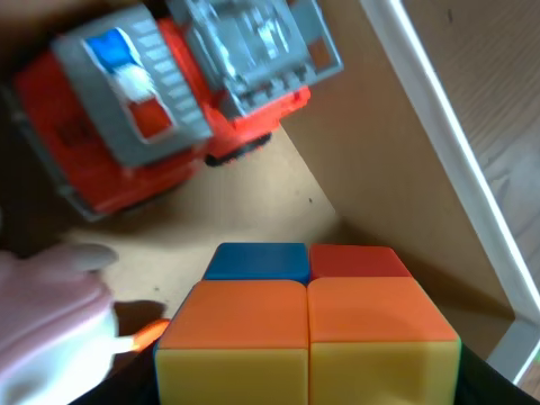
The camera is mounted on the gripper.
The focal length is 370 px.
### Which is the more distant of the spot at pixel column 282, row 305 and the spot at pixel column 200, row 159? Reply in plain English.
I think the spot at pixel column 200, row 159.

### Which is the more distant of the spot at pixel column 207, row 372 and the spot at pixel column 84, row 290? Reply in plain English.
I think the spot at pixel column 84, row 290.

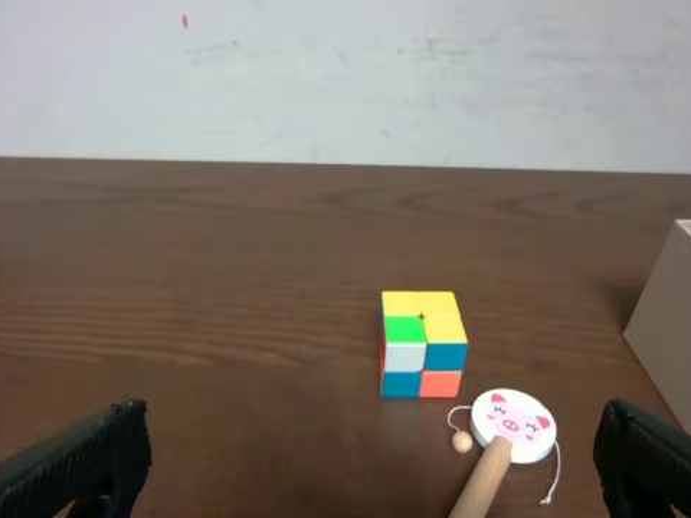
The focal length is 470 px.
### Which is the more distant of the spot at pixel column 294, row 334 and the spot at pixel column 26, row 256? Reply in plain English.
I think the spot at pixel column 26, row 256.

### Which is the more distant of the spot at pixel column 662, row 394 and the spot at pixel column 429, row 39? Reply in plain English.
I think the spot at pixel column 429, row 39.

